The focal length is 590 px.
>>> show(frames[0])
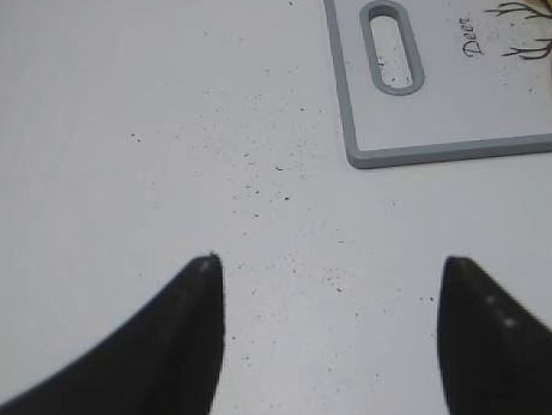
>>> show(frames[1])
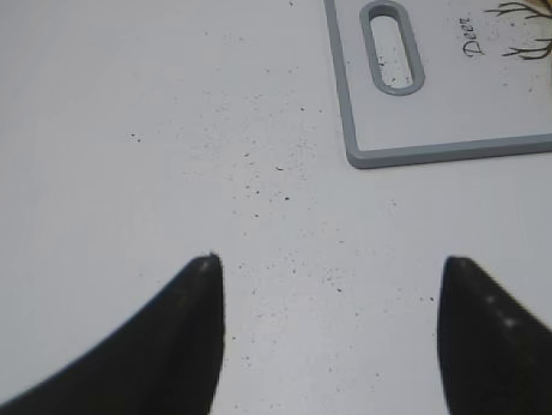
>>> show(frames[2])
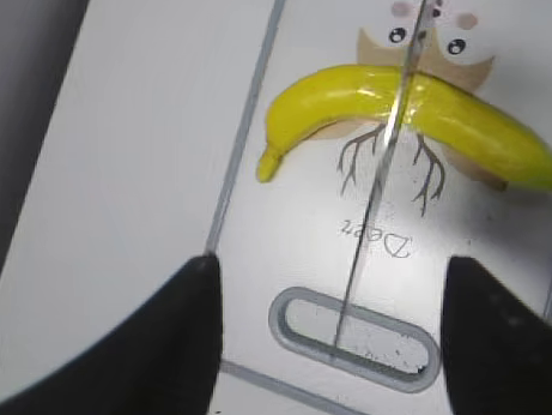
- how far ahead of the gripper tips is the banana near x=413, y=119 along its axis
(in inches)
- Approx. 8.8 in.
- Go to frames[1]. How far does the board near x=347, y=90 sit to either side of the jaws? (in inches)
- 0.6 in right.
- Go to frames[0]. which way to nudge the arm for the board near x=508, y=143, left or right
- Right.
